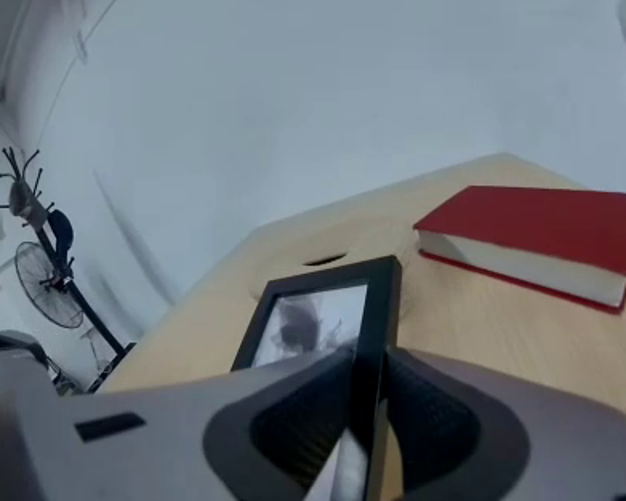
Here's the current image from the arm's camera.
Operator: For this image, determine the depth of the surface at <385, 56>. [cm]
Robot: It's roughly 59.8 centimeters from the lens.
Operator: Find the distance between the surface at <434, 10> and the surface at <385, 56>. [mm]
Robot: It comes to 223 millimeters.
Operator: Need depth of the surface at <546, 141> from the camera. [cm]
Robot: Roughly 52.7 centimeters from the viewpoint.
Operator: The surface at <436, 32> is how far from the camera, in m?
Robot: The surface at <436, 32> sits about 0.506 meters away.
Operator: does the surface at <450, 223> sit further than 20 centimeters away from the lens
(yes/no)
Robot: Yes.
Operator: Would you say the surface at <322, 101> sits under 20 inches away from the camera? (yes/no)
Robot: No.
